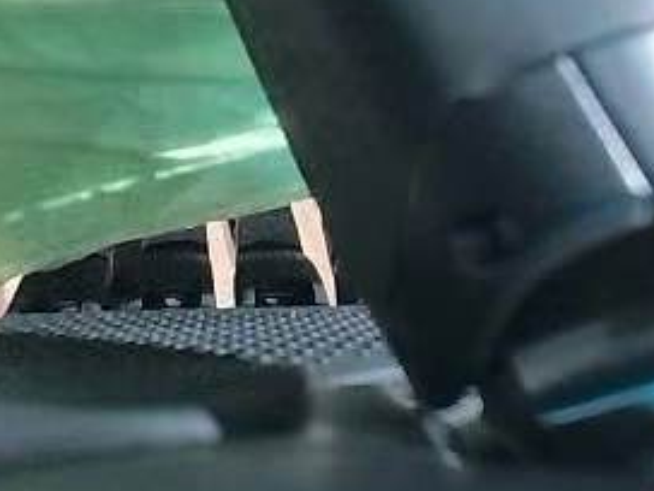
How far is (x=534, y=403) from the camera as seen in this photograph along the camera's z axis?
0.062m

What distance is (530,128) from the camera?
0.053 metres

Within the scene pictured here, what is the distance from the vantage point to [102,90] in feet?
0.320

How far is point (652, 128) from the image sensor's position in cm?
5.3

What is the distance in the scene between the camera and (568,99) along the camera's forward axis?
53 mm

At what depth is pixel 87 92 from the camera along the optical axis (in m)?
0.098

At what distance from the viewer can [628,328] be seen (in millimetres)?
60
